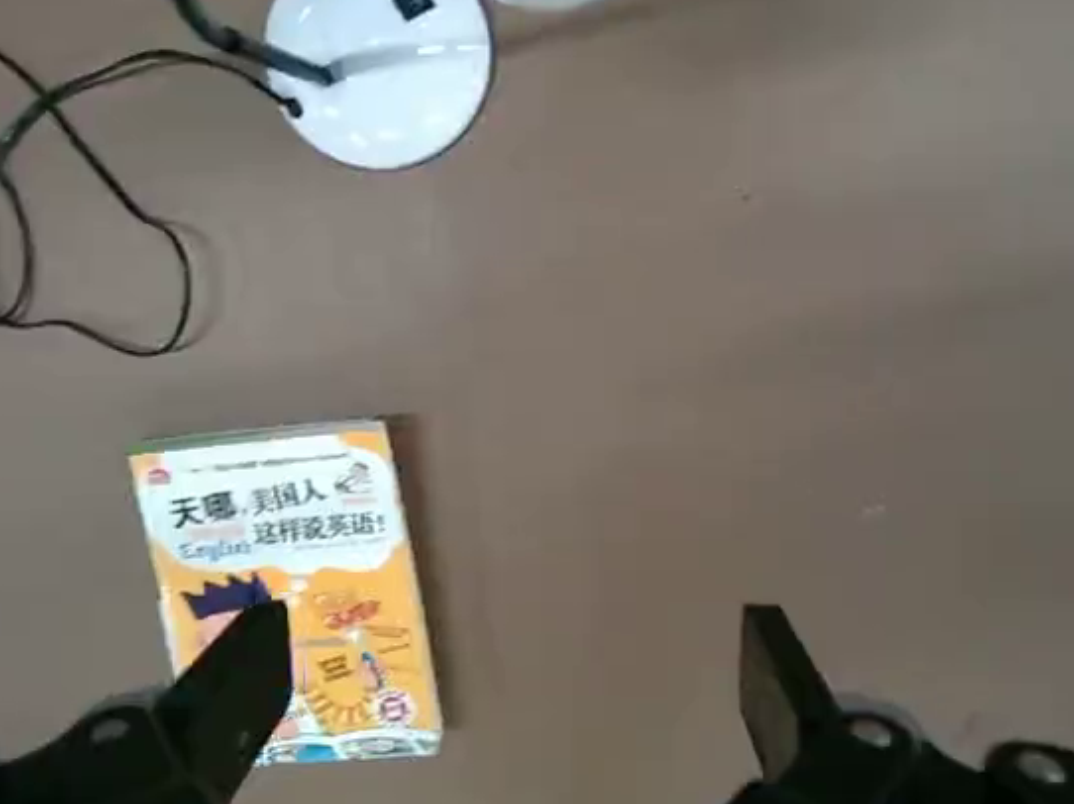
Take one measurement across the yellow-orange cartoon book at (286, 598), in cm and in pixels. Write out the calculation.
Physical size ≈ 18.1 cm
Edges: (163, 621), (414, 576)
Size in pixels = √((414 - 163)² + (621 - 576)²) = 255 px
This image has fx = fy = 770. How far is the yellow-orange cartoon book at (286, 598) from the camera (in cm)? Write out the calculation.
Distance from the camera = focal length · physical size / size in pixels = 770 · 18.1 / 255 = 54.7 cm
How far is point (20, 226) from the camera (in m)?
0.510
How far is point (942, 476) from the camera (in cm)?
50.7
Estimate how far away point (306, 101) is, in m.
0.477
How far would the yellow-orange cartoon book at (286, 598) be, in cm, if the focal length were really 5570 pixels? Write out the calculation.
Distance from the camera = focal length · physical size / size in pixels = 5570 · 18.1 / 255 = 395.4 cm
